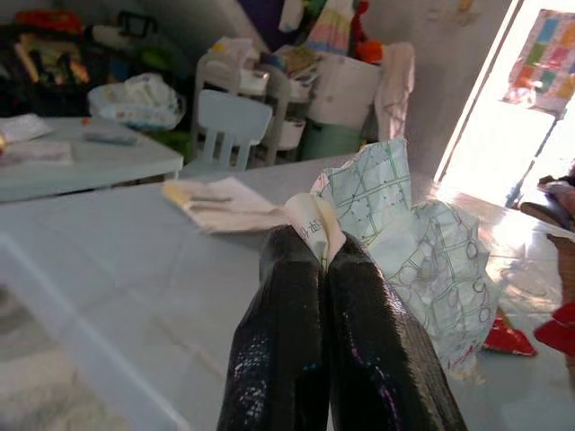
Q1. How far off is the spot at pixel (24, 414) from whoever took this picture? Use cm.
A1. 83.0 centimeters

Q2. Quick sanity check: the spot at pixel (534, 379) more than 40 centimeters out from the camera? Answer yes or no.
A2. No

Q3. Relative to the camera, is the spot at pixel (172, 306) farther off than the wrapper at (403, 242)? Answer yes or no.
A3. Yes

